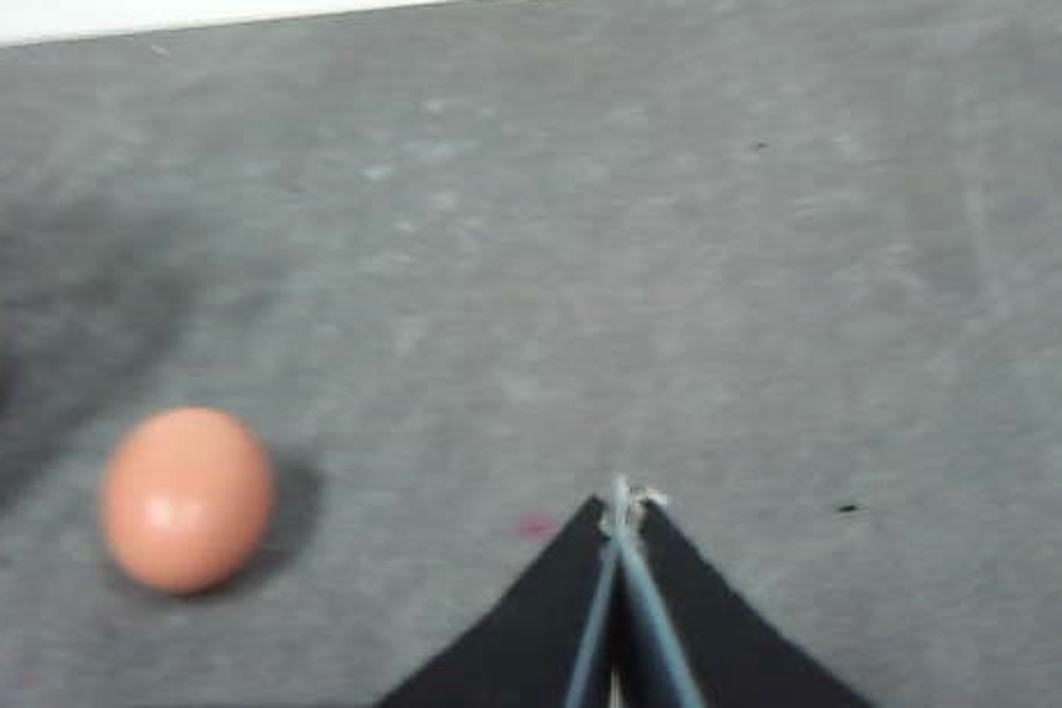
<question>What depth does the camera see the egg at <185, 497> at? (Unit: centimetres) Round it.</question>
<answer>27</answer>
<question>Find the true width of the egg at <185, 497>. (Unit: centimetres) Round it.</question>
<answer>5</answer>
